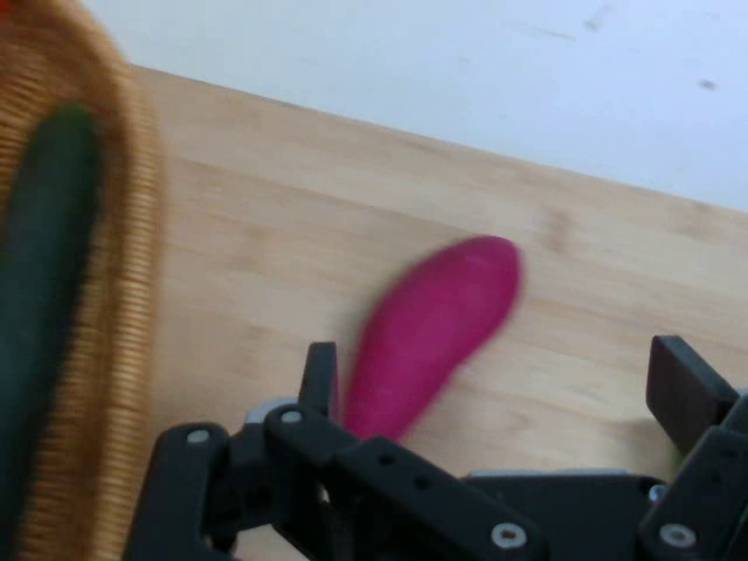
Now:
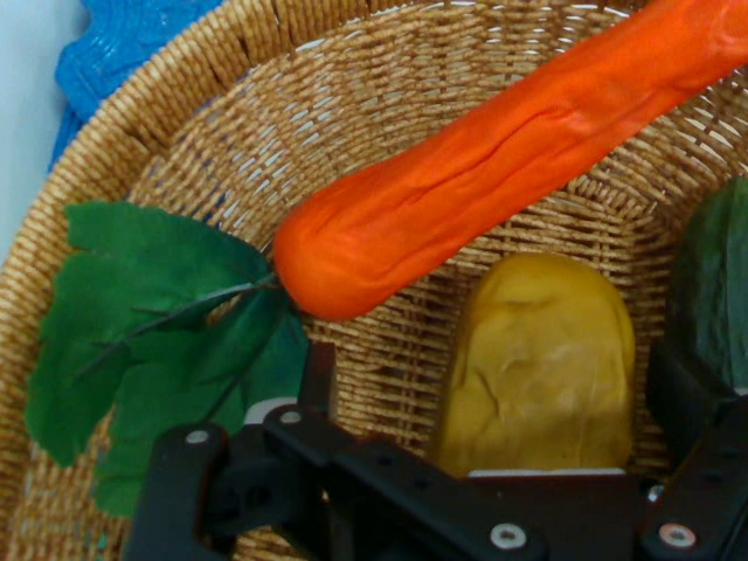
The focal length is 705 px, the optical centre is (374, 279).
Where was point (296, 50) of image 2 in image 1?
out of view
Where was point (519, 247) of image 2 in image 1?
out of view
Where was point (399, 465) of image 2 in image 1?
on the gripper
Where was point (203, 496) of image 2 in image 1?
on the gripper
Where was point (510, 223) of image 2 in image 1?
out of view
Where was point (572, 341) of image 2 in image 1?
out of view
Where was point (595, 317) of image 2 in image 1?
out of view
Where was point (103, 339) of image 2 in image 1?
out of view
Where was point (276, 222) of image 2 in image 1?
out of view
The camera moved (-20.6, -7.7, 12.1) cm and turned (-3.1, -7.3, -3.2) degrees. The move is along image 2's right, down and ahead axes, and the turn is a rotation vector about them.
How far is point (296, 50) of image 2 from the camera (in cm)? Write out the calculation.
In image 1: out of view, so can't triangulate
Depth ≈ 22.0 cm
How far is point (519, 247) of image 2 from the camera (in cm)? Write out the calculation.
In image 1: out of view, so can't triangulate
Depth ≈ 24.5 cm
